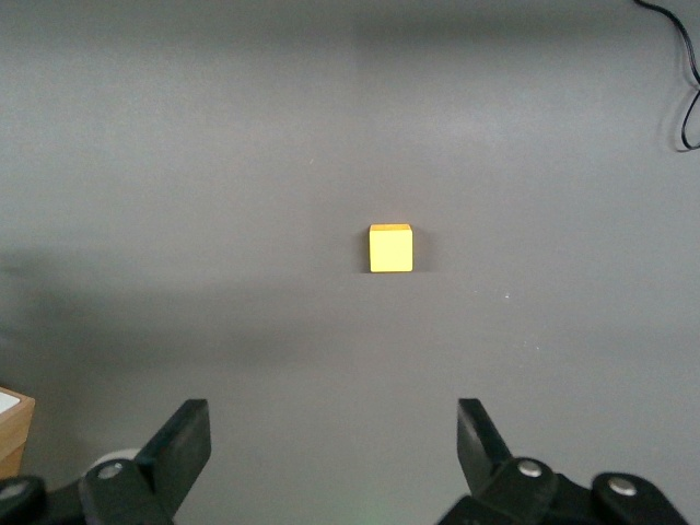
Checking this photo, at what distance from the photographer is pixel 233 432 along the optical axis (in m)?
0.629

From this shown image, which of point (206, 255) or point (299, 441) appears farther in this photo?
point (299, 441)

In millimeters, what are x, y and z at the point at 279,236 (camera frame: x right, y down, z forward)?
(-97, -36, 558)

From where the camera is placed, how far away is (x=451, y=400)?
1.964 feet

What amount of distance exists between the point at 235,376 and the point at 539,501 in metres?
0.567

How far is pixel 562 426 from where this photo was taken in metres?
0.599

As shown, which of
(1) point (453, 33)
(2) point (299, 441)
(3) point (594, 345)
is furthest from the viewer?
(2) point (299, 441)

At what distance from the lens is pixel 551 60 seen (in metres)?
0.495

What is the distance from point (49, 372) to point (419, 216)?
1.922 feet

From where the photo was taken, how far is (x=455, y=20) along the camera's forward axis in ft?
1.609

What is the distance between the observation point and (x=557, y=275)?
1.807 ft

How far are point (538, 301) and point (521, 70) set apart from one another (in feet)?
0.951

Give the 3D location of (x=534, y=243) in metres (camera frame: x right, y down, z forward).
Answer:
(0.233, -0.027, 0.543)

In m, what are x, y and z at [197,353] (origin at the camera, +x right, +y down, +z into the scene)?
(-0.222, 0.128, 0.603)

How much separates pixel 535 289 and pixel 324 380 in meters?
0.314

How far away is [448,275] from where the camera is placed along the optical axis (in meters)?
0.558

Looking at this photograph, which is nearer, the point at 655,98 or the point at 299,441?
the point at 655,98

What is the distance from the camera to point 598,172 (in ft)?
1.704

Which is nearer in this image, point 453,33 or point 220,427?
point 453,33

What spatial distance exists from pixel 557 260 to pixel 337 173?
1.002 ft

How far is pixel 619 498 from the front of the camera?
9.1 centimetres

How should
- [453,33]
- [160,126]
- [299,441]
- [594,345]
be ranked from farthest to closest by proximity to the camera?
[299,441] → [594,345] → [160,126] → [453,33]

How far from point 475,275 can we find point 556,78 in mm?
255
